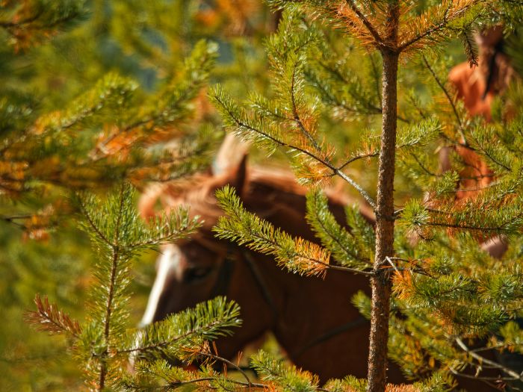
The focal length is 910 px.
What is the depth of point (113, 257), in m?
1.611
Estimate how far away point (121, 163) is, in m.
2.071
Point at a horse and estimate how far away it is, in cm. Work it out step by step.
Position in the image: (261, 279)
Endpoints: (155, 190), (402, 380)
Apparent size = √((402 - 155)² + (380 - 190)²) = 312 px
Physical size ≈ 82.1 cm
Depth = focal length · physical size / apparent size = 910 · 82.1 / 312 = 239.5 cm
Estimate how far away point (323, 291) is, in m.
2.390
